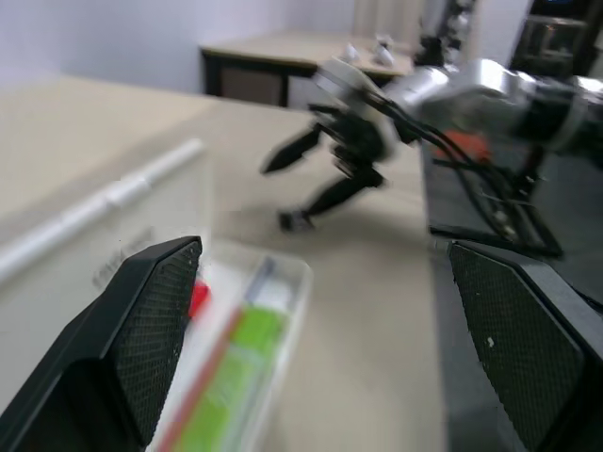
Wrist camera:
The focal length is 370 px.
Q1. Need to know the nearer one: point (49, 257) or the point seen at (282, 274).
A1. Point (49, 257)

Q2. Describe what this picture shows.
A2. A blurry view from between two black gripper fingers shows a pale tabletop with a whitish container holding a bright green item and something red, and a robot arm with a black gripper beyond it.

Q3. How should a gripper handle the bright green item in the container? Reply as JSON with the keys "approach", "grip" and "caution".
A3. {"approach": "from above, lowering the open fingers into the container", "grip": "close gently on its two long sides", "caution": "avoid hitting the container walls and lift straight up"}

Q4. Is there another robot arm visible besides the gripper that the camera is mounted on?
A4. Yes, in the background.

